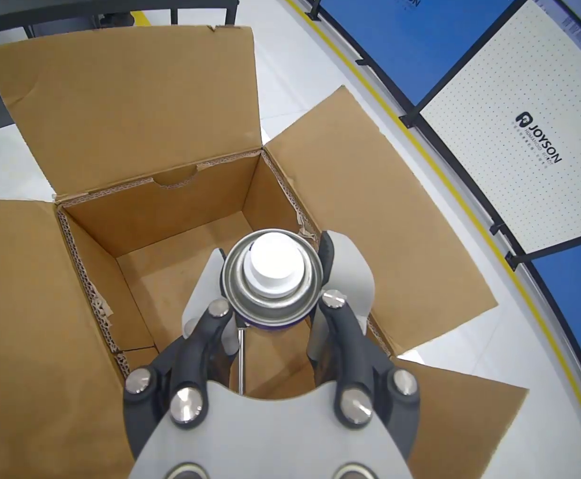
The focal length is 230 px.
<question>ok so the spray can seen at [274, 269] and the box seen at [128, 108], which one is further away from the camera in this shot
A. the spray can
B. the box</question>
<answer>B</answer>
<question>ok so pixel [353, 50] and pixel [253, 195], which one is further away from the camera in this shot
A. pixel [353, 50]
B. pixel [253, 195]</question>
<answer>A</answer>
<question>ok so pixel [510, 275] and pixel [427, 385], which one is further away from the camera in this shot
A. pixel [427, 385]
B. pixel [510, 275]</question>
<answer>B</answer>
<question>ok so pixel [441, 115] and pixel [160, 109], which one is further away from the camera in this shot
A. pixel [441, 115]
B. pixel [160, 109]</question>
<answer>A</answer>
